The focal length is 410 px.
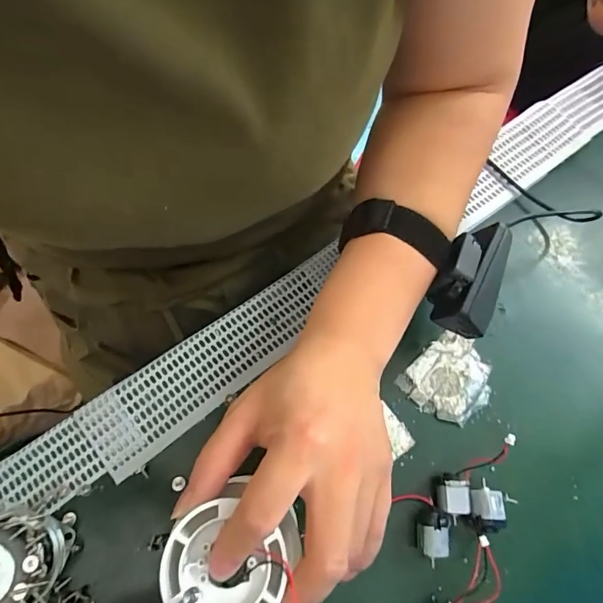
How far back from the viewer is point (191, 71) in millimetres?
154

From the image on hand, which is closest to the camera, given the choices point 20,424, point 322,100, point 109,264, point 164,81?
point 164,81

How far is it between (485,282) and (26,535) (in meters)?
0.30

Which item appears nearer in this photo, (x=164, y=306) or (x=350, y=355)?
(x=350, y=355)

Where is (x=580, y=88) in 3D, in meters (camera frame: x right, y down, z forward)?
(0.266, -0.203, 0.393)

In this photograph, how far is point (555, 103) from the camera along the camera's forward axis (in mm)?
387

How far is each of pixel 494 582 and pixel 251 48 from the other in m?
0.30

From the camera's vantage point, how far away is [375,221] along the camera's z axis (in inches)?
9.78

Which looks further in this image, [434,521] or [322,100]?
[434,521]

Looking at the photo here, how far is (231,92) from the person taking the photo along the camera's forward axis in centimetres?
16.2

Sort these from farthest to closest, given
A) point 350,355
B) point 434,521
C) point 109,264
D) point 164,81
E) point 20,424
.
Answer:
point 20,424
point 109,264
point 434,521
point 350,355
point 164,81

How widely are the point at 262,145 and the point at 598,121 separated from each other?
0.37 metres

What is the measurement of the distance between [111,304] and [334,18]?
10.55 inches

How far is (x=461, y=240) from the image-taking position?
0.26 m

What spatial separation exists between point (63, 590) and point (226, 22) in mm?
305

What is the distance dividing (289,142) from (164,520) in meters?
0.23

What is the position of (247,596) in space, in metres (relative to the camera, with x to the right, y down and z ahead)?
(-0.024, 0.130, 0.182)

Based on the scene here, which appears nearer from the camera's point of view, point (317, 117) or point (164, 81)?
point (164, 81)

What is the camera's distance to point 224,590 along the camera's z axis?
0.18 metres

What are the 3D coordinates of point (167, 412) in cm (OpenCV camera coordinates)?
(-9.0, 7.5, 27.8)

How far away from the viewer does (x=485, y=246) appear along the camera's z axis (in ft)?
0.84

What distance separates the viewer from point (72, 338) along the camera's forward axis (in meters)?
0.43

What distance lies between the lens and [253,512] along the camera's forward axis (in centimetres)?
16.4
